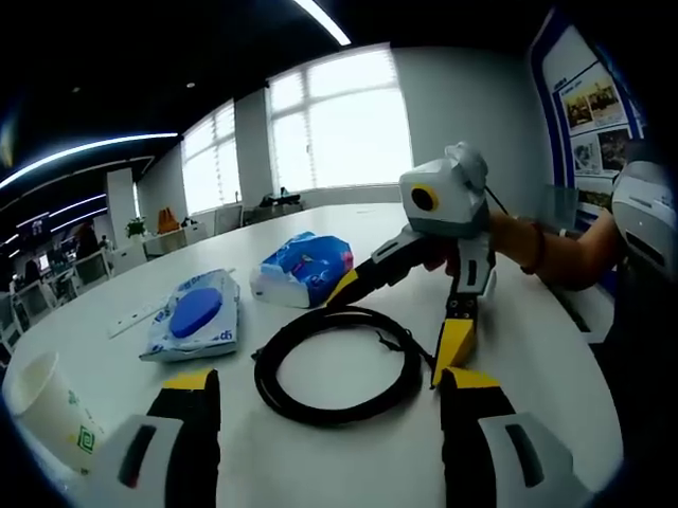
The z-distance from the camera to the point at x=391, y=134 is 187.8 cm.
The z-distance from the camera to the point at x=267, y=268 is 26.5 cm.
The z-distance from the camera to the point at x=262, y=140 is 240.4 cm.
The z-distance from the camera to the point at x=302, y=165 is 238.5 cm.
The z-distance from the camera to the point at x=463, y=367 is 13.9 cm.
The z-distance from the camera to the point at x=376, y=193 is 211.4 cm.
